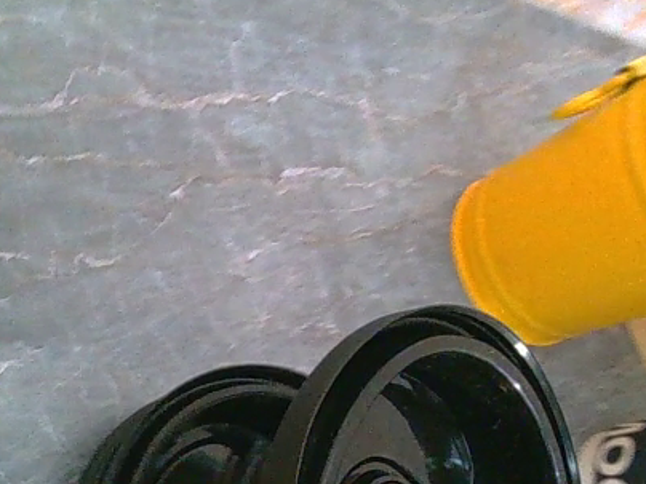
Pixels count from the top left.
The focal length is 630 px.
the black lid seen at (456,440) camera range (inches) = 5.7
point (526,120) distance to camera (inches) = 14.8
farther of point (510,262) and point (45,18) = point (510,262)
